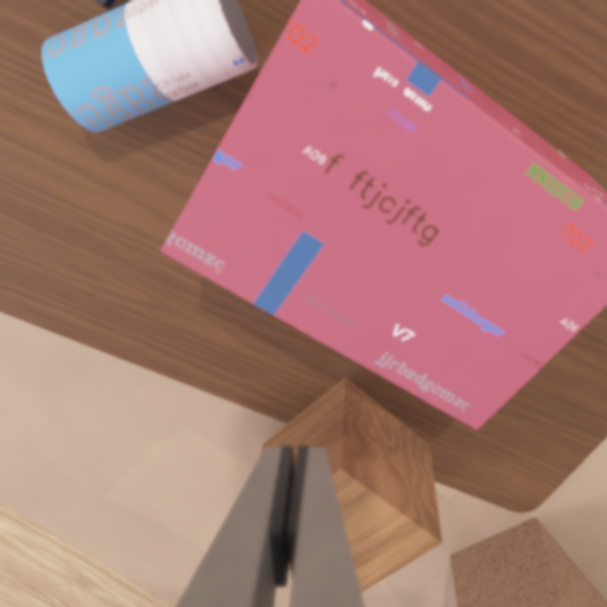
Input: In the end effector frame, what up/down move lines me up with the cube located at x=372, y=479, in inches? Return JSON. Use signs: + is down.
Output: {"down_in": 3.3}
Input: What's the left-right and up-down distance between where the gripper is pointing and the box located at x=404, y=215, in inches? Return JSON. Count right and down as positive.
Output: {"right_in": 0.8, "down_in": -0.7}
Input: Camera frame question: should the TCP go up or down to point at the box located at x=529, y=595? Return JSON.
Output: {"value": "down"}
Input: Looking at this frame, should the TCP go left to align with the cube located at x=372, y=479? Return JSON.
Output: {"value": false}
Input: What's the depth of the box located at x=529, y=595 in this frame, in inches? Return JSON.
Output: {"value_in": 10.1}
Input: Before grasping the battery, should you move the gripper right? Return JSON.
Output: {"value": false}
